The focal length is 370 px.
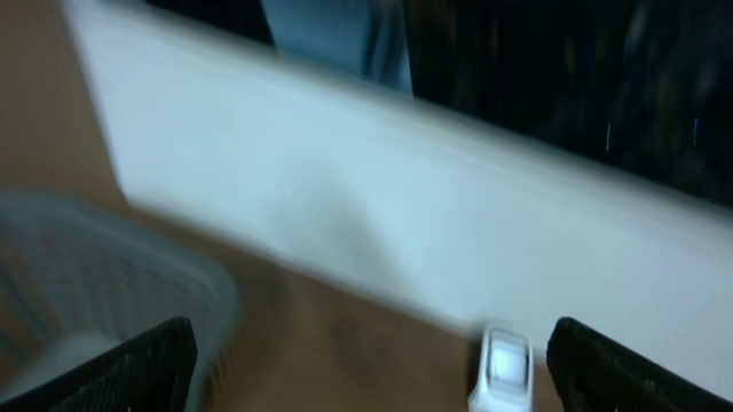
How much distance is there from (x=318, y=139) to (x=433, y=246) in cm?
26.0

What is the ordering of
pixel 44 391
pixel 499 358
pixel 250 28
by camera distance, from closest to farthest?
pixel 44 391 < pixel 250 28 < pixel 499 358

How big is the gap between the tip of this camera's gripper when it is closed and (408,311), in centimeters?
67.7

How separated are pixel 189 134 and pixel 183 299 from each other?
1.075 ft

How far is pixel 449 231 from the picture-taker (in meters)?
0.600

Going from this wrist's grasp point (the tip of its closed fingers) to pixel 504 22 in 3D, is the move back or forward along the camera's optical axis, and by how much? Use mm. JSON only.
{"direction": "forward", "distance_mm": 339}

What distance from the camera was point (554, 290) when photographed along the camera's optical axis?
0.613 meters

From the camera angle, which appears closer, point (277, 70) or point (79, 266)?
point (79, 266)

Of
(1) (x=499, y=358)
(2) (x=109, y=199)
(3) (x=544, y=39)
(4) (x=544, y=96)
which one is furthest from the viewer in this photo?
(2) (x=109, y=199)

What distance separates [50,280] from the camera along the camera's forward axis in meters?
0.447

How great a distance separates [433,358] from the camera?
0.680 metres

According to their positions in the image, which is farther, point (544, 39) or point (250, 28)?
point (250, 28)

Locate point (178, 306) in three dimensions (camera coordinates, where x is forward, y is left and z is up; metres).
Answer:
(0.421, 0.218, -0.114)

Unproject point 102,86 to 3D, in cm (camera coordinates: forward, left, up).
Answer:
(61.2, 44.4, 19.9)

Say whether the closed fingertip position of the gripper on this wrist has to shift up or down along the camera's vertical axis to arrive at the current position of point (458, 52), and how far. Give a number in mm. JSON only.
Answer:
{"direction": "up", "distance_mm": 229}

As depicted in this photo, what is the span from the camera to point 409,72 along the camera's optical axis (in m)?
0.503

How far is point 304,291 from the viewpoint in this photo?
2.367 feet

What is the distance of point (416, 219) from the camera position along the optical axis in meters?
0.603

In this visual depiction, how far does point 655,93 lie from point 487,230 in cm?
27.2

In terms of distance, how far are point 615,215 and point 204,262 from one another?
525mm

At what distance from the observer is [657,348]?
0.631 m

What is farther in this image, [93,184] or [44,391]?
[93,184]

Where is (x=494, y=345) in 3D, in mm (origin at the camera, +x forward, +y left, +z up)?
(627, -211, -236)

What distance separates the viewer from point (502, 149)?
1.703ft

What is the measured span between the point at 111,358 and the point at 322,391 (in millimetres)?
589

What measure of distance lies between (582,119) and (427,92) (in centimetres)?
20.5

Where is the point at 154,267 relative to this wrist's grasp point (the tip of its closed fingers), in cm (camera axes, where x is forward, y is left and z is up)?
(29.9, 22.9, -3.2)
